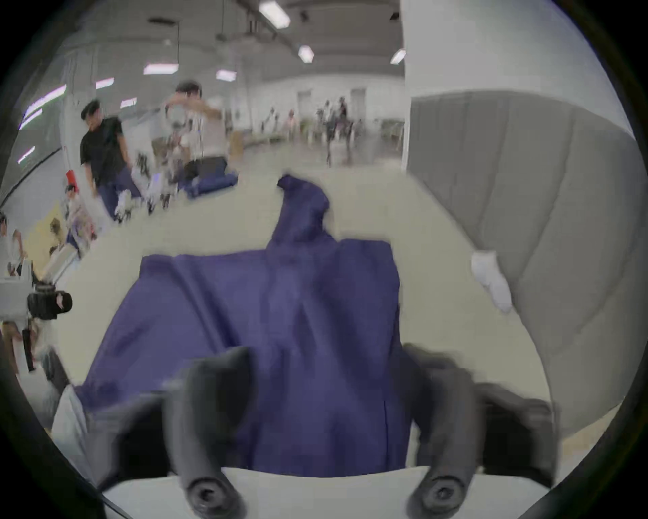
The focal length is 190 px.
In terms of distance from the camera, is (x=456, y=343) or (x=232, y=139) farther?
(x=232, y=139)

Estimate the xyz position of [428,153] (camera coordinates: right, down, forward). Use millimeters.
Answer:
(393, -400, 586)

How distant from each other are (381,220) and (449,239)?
0.18m

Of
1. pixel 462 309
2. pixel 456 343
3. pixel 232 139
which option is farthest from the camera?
pixel 232 139

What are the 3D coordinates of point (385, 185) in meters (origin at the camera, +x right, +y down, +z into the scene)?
(0.239, -0.289, 0.692)

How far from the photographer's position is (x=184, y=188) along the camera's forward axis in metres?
0.73

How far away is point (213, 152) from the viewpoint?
46.25 inches

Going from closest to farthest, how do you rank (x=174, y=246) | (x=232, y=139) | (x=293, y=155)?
(x=174, y=246) → (x=293, y=155) → (x=232, y=139)

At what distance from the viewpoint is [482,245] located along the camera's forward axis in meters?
0.35

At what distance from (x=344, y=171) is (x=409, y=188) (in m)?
0.34

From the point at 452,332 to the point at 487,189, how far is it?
32.8 cm

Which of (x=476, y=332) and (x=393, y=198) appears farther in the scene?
(x=393, y=198)

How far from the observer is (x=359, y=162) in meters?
3.03

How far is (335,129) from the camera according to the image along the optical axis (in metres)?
2.55

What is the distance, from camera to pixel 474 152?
1.075 feet

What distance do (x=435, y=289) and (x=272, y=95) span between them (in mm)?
9692

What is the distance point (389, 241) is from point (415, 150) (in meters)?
0.59

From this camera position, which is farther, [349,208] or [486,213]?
[349,208]

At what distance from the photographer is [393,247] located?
0.40 metres

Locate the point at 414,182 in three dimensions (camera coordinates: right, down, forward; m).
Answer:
(0.385, -0.327, 0.723)

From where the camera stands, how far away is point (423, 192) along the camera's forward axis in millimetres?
640

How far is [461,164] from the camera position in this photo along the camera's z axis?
0.40m

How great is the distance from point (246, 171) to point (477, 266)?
147.34 inches
